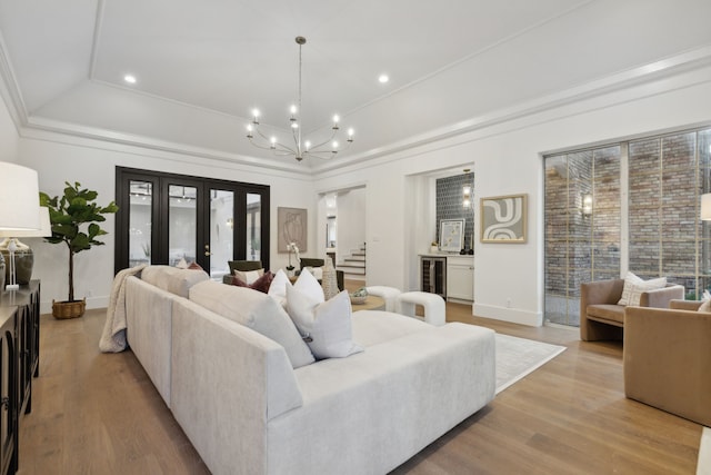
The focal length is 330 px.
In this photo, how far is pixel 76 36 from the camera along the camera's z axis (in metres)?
3.51

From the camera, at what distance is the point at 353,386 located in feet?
4.34

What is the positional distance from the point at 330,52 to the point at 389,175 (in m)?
2.72

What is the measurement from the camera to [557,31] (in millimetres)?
3477

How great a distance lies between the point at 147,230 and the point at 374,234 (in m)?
4.25

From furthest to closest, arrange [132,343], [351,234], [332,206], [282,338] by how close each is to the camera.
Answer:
[332,206] > [351,234] > [132,343] > [282,338]

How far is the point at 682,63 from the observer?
325 cm

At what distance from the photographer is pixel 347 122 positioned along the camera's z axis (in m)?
6.20

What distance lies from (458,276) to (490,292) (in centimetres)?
124

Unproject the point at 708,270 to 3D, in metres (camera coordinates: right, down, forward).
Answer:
(3.61, 0.34, 3.36)

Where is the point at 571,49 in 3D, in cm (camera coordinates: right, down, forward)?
(236, -205, 359)

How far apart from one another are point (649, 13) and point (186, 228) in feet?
23.5

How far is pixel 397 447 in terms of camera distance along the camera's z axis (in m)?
1.49

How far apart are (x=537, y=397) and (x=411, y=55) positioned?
3932 millimetres

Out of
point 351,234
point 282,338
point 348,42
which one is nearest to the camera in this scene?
point 282,338

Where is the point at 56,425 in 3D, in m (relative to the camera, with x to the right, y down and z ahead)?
(-1.79, 1.12, 1.97)

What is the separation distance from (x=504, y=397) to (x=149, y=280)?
3.04m

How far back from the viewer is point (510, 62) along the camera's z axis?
3994mm

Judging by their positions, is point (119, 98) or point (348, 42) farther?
point (119, 98)

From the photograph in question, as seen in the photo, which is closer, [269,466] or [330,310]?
[269,466]

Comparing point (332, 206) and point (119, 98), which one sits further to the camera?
point (332, 206)

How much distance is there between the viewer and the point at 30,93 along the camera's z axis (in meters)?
4.29

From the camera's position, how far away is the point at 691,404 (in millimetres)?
2049
